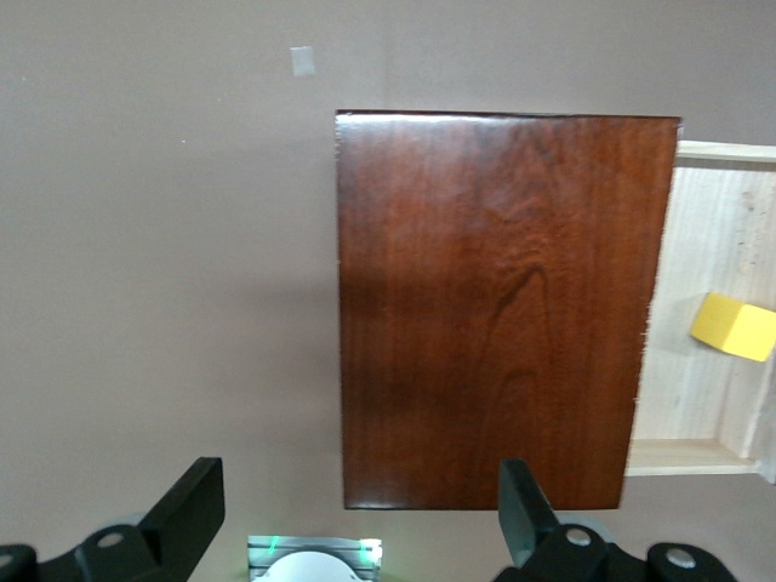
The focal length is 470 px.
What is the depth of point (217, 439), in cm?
63.9
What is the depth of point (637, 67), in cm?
53.0
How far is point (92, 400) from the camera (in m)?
0.623
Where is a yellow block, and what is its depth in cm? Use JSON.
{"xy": [740, 327], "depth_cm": 44.0}
